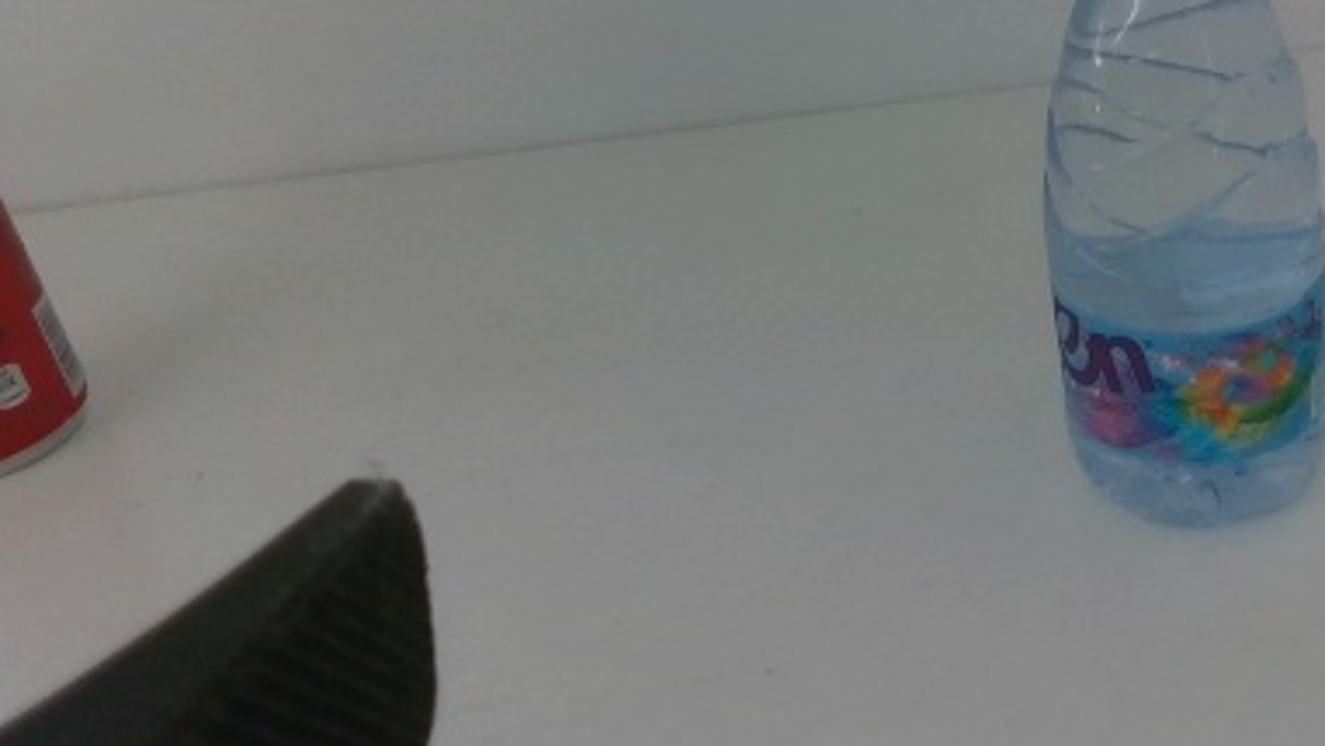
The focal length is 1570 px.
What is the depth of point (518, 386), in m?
0.482
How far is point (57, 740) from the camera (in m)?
0.080
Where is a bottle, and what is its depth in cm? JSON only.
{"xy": [1181, 147], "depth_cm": 33.0}
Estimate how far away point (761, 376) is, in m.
0.470
